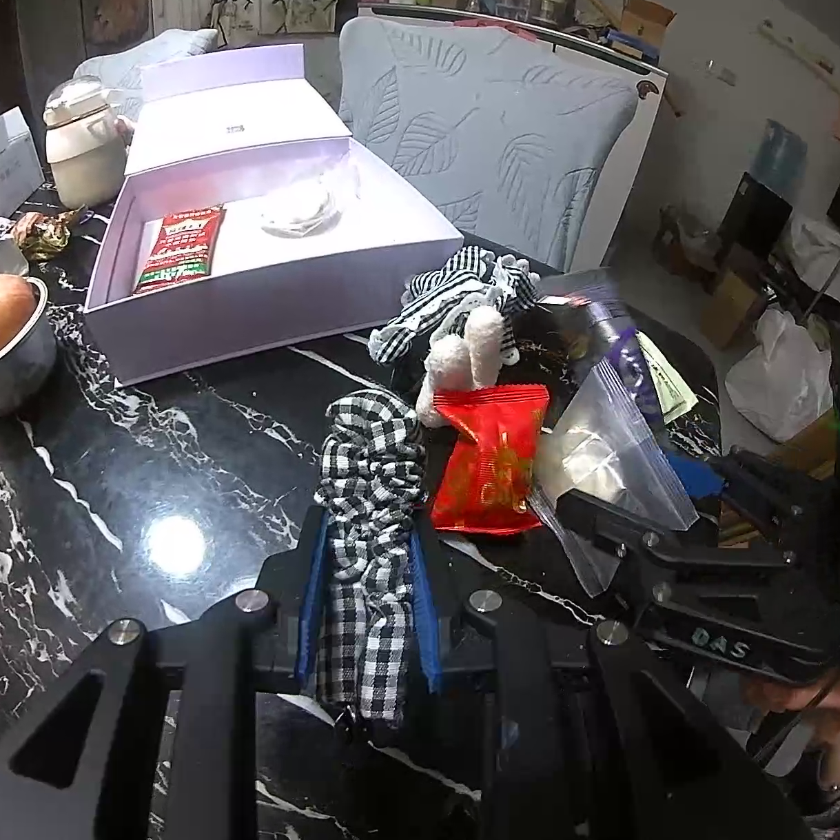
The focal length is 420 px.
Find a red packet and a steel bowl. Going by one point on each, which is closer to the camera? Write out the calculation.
Red packet: pixel (489, 471), depth ~ 16.6 cm
Steel bowl: pixel (14, 375), depth ~ 18.6 cm
Comparison: 16.6 < 18.6
Answer: red packet
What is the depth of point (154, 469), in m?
0.195
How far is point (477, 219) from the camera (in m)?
0.535
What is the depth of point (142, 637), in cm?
6.5
